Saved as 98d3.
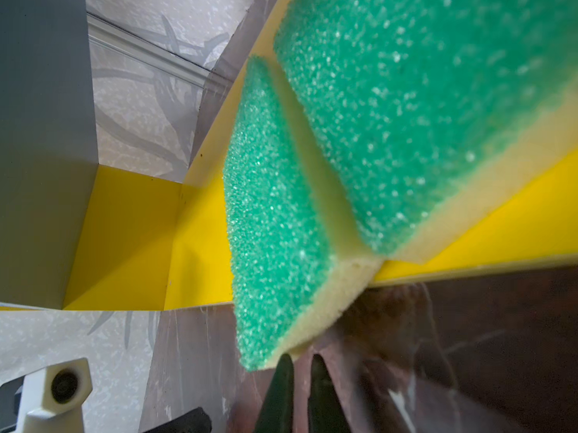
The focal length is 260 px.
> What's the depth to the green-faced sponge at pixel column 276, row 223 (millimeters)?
86 mm
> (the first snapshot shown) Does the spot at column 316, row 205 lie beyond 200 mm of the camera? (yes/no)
no
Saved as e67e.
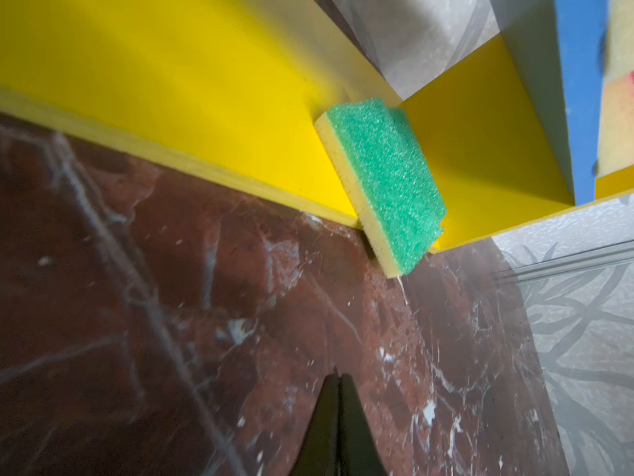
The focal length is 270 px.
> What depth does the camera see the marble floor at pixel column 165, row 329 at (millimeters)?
101 mm
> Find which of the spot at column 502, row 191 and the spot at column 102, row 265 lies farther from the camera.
the spot at column 502, row 191
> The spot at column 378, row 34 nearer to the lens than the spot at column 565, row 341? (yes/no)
yes
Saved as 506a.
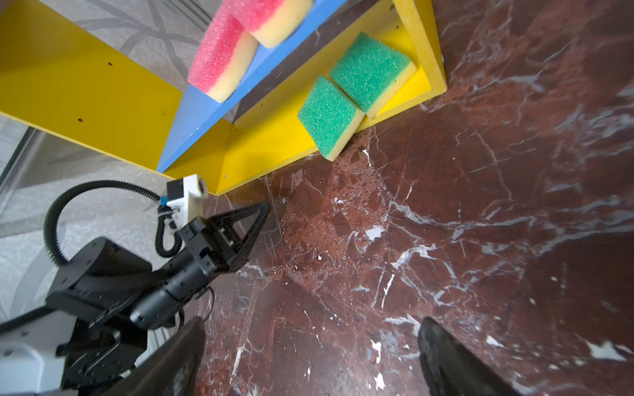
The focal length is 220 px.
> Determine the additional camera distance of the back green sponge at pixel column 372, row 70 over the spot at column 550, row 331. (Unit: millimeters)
136 mm
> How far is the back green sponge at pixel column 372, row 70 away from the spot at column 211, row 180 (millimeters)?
432 mm
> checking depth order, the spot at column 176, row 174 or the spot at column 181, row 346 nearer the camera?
the spot at column 181, row 346
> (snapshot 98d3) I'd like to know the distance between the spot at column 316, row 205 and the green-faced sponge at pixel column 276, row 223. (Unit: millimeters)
20 mm
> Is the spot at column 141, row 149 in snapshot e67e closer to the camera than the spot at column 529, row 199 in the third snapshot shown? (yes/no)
yes
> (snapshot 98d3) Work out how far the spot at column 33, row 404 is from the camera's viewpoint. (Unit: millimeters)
180 mm
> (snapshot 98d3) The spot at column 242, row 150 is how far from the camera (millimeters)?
123 mm
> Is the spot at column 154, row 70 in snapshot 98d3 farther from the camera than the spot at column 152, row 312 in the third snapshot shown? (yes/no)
yes
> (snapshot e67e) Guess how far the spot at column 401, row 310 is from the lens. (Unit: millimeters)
218 mm
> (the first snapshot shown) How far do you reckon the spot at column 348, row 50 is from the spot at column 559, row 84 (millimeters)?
47 mm
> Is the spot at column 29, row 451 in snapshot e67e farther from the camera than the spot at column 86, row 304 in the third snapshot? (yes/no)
no
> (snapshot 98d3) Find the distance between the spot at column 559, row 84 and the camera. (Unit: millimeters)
37 mm
